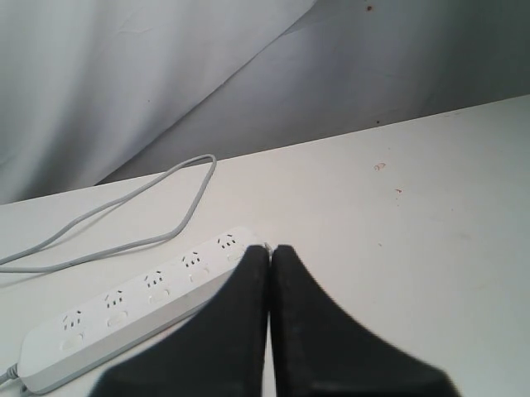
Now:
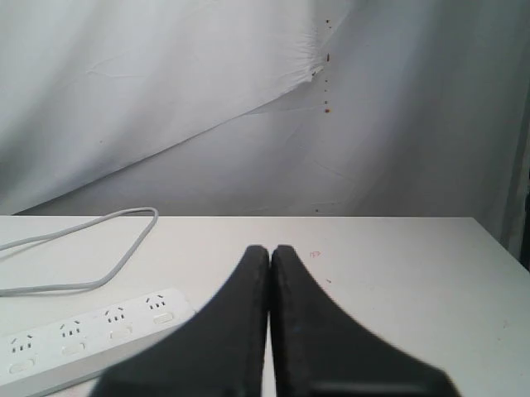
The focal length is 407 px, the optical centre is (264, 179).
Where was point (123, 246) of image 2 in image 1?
[190, 196]
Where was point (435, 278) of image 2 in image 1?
[520, 167]
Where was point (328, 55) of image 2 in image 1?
out of view
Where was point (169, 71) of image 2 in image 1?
[192, 10]
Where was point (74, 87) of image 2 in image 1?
[108, 51]
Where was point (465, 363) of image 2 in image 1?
out of view
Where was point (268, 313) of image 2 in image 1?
on the gripper
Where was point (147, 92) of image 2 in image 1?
[177, 38]
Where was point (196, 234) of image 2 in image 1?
[256, 171]
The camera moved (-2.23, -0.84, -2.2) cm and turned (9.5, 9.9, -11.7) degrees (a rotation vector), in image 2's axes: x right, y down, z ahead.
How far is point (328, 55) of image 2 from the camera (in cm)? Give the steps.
Same point in image 1: out of view, so can't triangulate
Depth ≈ 67.4 cm
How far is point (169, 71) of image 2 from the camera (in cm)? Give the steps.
Same point in image 1: (192, 10)
Lens distortion: small
With the camera's turn undone = (192, 10) rotated by (-9.5, -9.9, 11.7) degrees = (152, 62)
Shift in x = 152 - 169 = -17 px
Pixels from centre = 152 - 264 = -112 px
Depth = (focal length · move right - pixels from centre · move ahead) / shift = (407 · (-2.23) - (-112) · (-2.2)) / (-17) = (-907.61 - 246.4) / (-17) = -1154.01 / (-17) = 67.9 cm
